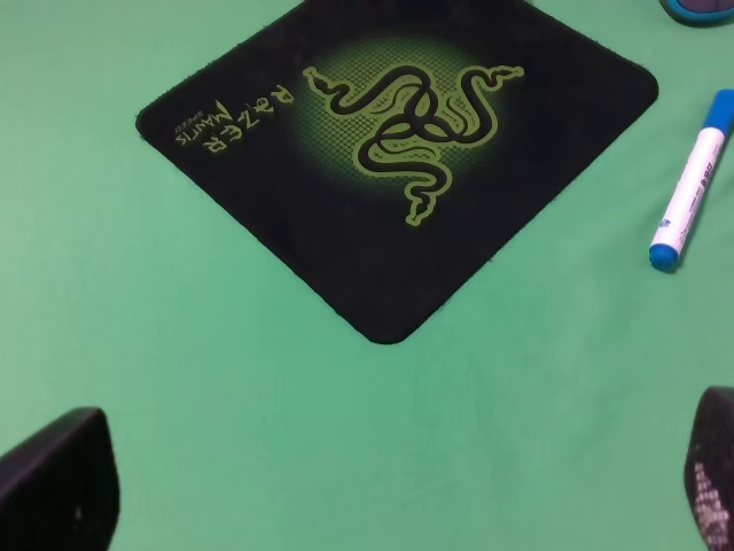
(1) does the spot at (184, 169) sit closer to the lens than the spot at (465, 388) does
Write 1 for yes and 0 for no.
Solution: 0
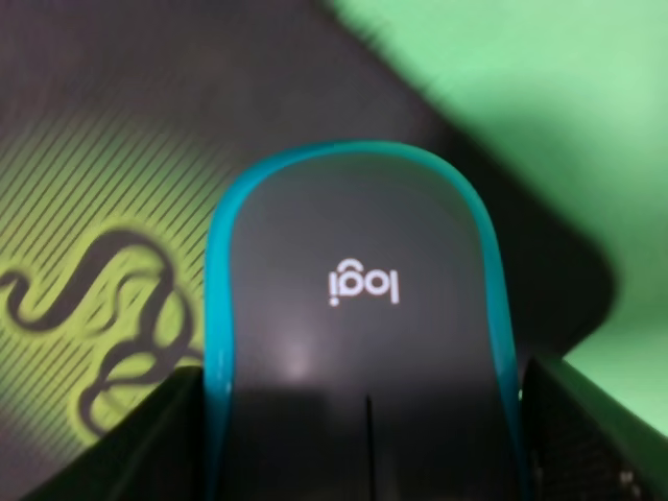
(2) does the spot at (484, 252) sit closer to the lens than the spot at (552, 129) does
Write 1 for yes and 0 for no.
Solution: 1
